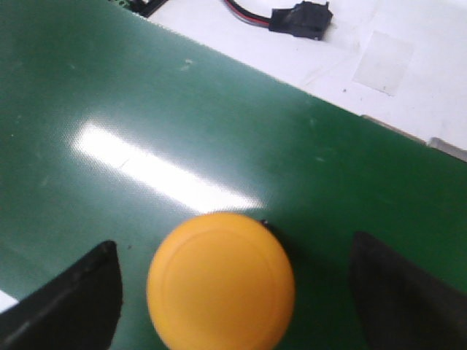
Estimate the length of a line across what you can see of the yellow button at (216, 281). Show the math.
Physical size ≈ 4.8 cm
Opposite edges: (147, 281), (294, 281)
Apparent size = 294 − 147 = 147 px
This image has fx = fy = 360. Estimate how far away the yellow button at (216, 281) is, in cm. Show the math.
Distance = focal length × physical size ÷ apparent size = 360 × 4.8 ÷ 147 = 11.8 cm
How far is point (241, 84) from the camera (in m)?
0.177
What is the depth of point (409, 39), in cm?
25.3
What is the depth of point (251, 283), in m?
0.112
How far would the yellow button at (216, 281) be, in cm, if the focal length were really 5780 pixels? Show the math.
Distance = focal length × physical size ÷ apparent size = 5780 × 4.8 ÷ 147 = 188.7 cm
